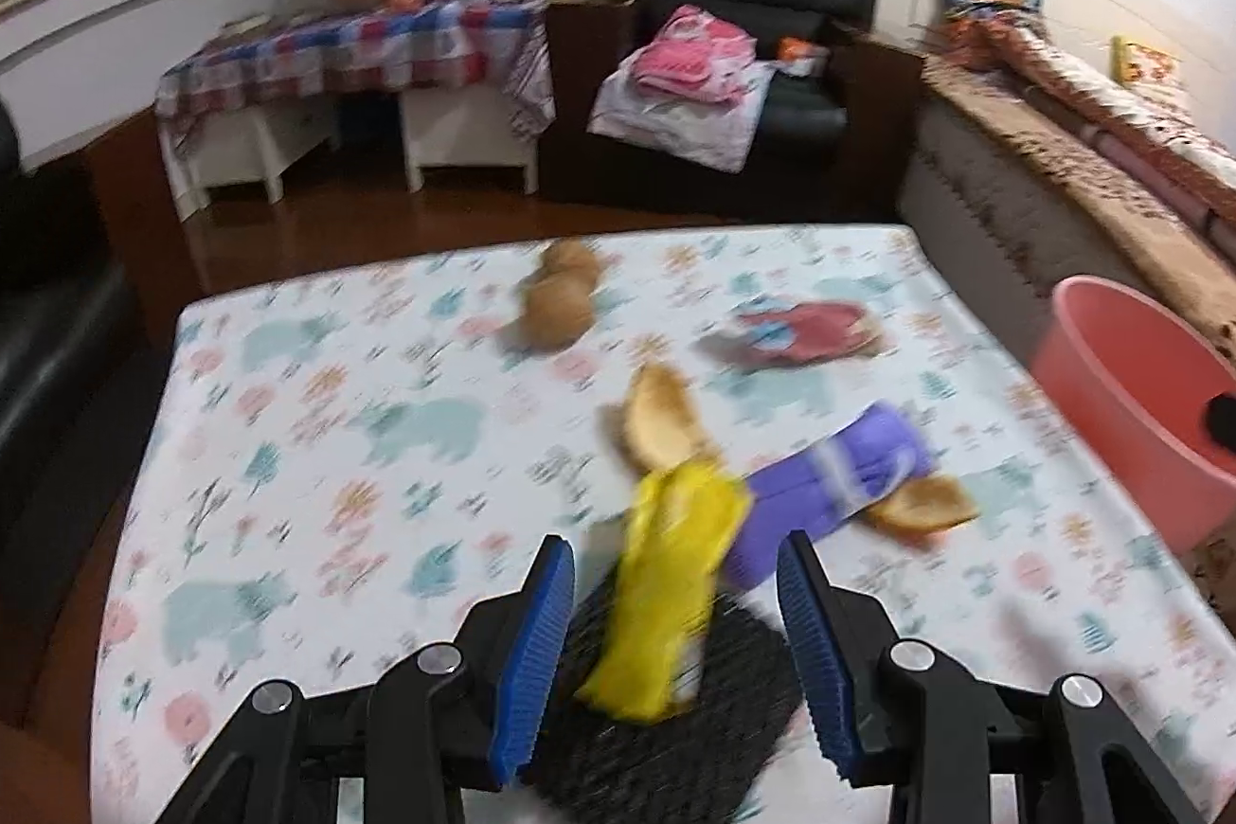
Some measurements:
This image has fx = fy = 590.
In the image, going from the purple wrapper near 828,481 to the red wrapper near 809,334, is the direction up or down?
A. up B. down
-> A
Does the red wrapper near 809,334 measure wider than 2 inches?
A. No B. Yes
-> A
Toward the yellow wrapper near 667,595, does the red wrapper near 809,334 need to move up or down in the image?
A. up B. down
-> B
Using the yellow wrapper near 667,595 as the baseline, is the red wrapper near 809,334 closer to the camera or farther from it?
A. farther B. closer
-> A
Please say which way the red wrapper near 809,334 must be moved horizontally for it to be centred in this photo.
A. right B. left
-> B
